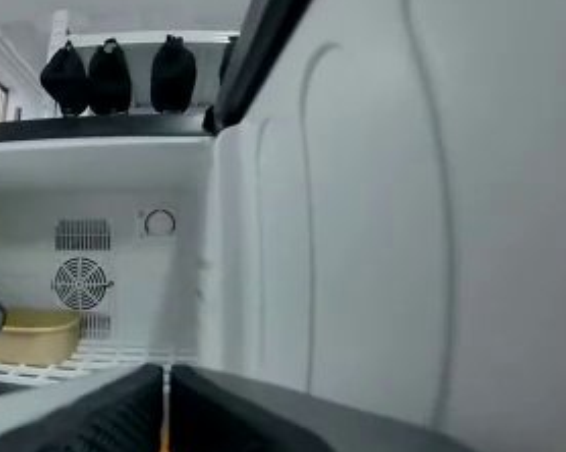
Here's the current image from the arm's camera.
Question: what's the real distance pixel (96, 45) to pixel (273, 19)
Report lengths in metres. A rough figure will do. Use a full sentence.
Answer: The vector from pixel (96, 45) to pixel (273, 19) has a length of 1.09m.

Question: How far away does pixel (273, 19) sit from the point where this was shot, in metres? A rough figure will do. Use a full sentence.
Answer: From where the picture was taken, pixel (273, 19) is about 0.11m away.

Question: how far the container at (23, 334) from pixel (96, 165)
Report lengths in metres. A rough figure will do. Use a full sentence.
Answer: As the crow flies, the container at (23, 334) to pixel (96, 165) is 0.21m.

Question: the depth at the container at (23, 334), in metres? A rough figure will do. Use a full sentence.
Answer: The container at (23, 334) sits 0.25m from the camera.

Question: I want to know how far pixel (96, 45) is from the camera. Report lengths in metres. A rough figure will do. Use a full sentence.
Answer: The distance between the camera and pixel (96, 45) comes out to 0.83m.

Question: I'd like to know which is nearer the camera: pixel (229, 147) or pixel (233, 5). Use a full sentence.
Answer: Comparing pixel (229, 147) and pixel (233, 5), the smaller distance from the camera belongs to pixel (229, 147).

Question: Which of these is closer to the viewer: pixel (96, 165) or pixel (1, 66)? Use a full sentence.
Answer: Comparing pixel (96, 165) with pixel (1, 66), the nearer to the camera is pixel (96, 165).

